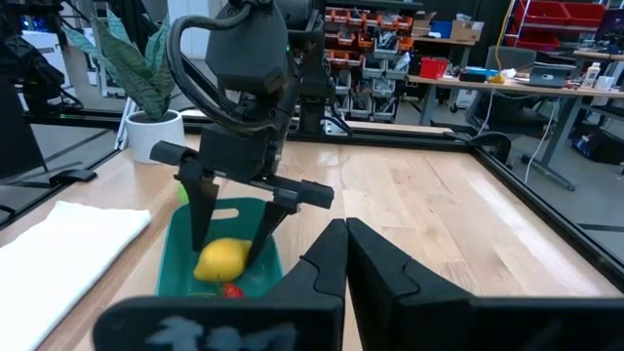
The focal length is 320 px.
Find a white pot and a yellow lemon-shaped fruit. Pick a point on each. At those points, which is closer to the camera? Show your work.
White pot: pixel (146, 133), depth ~ 54.5 cm
Yellow lemon-shaped fruit: pixel (219, 267), depth ~ 30.3 cm
Compare the depths: 30.3 < 54.5
Closer to the camera: yellow lemon-shaped fruit
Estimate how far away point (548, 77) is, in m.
2.261
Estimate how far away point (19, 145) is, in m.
2.108
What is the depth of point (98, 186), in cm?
48.9
